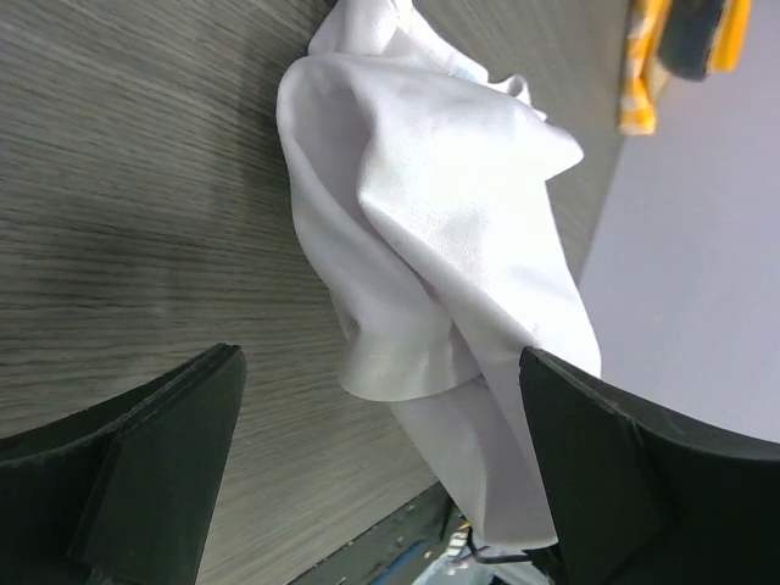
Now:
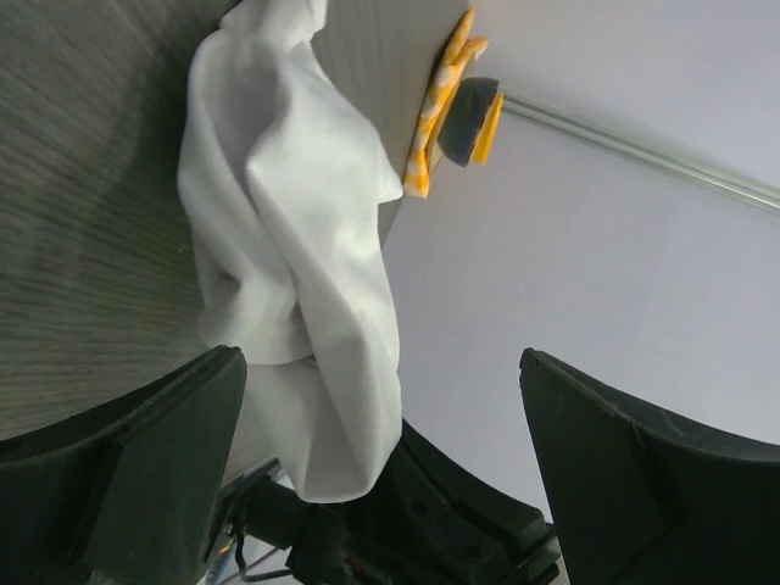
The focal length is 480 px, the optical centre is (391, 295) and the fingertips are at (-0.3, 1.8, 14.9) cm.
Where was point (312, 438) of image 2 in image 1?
[489, 470]
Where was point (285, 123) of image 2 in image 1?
[378, 140]
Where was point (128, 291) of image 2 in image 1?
[282, 334]
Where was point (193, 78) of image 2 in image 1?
[279, 123]
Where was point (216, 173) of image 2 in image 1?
[326, 215]
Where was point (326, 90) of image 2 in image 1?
[424, 83]
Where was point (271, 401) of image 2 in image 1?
[435, 435]
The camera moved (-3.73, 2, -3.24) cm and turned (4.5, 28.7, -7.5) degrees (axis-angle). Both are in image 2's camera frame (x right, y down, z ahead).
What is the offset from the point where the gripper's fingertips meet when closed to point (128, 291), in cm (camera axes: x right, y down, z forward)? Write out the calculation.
Same point in image 1: (282, 334)
Lens distortion: small
With the camera's turn undone = (282, 334) rotated by (-4.5, -28.7, 7.5) degrees = (-45, 352)
Shift in x = -45 - 128 = -173 px
Pixels from centre = -45 - 391 = -436 px
Depth = (focal length × move right - pixels from centre × move ahead) / shift = (480 × (-3.73) - (-436) × (-3.24)) / (-173) = (-1790.4 - 1412.64) / (-173) = -3203.04 / (-173) = 18.5 cm
Right of the camera = (x - centre x) × depth / focal length = (128 - 391) × 18.5 / 480 = -10.1 cm
Down from the camera = (y - centre y) × depth / focal length = (291 - 295) × 18.5 / 480 = -0.2 cm
Offset = (right, down, depth) - fingertips = (-10.1, -0.2, 18.5) - (-0.3, 1.8, 14.9) = (-9.8, -2.0, 3.6) cm
Would the fingertips close on that exact spot? no
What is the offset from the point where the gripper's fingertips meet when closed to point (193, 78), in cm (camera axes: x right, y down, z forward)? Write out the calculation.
Same point in image 1: (279, 123)
Lens distortion: small
With the camera's turn undone = (279, 123) rotated by (-4.5, -28.7, 7.5) degrees = (3, 89)
Shift in x = 3 - 193 = -190 px
Pixels from centre = 3 - 391 = -388 px
Depth = (focal length × move right - pixels from centre × move ahead) / shift = (480 × (-3.73) - (-388) × (-3.24)) / (-190) = (-1790.4 - 1257.12) / (-190) = -3047.52 / (-190) = 16.0 cm
Right of the camera = (x - centre x) × depth / focal length = (193 - 391) × 16.0 / 480 = -6.6 cm
Down from the camera = (y - centre y) × depth / focal length = (78 - 295) × 16.0 / 480 = -7.2 cm
Offset = (right, down, depth) - fingertips = (-6.6, -7.2, 16.0) - (-0.3, 1.8, 14.9) = (-6.3, -9.0, 1.1) cm
Would the fingertips close on that exact spot? no
